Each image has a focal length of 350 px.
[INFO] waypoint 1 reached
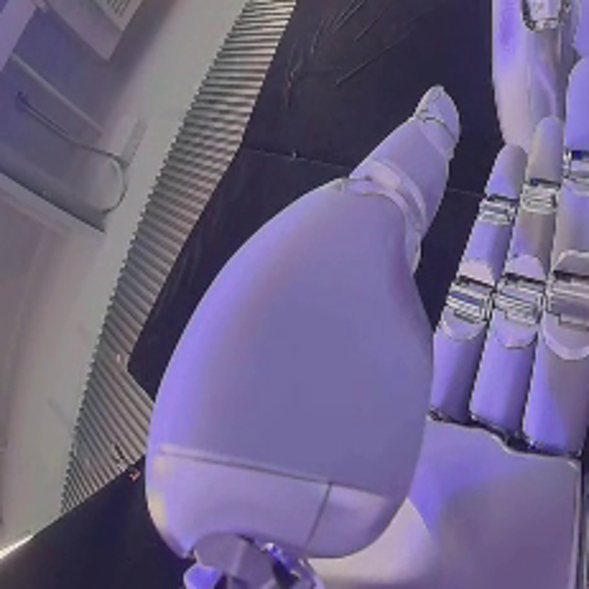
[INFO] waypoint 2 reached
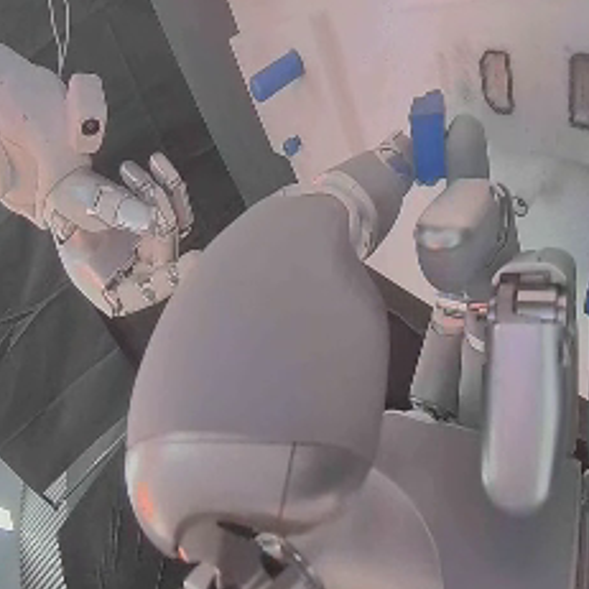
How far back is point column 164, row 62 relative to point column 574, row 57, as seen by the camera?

0.93 metres

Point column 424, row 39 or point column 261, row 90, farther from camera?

Point column 261, row 90

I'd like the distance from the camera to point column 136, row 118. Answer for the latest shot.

1.02 metres

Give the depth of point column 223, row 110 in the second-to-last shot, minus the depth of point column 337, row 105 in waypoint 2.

1.21 metres

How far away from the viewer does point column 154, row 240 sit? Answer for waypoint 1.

1.51 metres

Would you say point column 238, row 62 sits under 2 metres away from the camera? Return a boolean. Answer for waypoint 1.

True

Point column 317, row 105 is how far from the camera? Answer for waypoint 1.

1.04 metres

